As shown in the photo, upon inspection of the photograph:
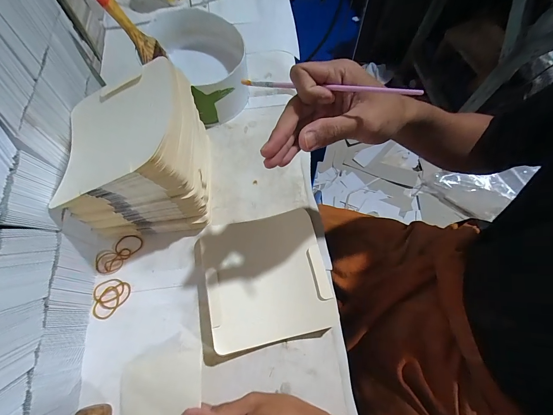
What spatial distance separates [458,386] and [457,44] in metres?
1.456

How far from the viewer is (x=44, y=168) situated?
12.70 inches

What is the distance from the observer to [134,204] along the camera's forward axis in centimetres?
33.7

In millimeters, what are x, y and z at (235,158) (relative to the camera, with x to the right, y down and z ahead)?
(-72, -85, 470)

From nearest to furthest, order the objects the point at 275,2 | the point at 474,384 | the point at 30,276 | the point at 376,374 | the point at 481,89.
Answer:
the point at 30,276 < the point at 474,384 < the point at 376,374 < the point at 275,2 < the point at 481,89

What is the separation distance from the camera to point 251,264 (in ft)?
1.251

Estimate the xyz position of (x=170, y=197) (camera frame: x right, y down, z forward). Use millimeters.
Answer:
(-130, -13, 332)

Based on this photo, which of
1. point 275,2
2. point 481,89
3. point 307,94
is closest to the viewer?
point 307,94

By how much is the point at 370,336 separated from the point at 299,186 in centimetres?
26.2

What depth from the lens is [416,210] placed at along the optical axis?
1.210m

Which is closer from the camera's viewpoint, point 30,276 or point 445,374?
point 30,276

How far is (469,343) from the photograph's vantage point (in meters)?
0.359

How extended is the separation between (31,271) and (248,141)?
344mm

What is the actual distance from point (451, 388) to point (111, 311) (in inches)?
18.56

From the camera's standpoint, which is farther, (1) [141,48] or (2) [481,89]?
(2) [481,89]

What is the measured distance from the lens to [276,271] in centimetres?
38.0

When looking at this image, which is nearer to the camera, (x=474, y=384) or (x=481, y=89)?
(x=474, y=384)

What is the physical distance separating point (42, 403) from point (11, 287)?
0.128 m

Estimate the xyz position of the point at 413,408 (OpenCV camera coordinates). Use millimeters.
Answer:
(201, 296, 397)

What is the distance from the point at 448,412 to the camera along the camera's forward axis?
0.364m

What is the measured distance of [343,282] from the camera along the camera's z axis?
0.493 meters

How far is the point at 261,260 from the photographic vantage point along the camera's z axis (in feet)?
1.263

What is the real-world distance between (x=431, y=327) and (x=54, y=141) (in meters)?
0.565
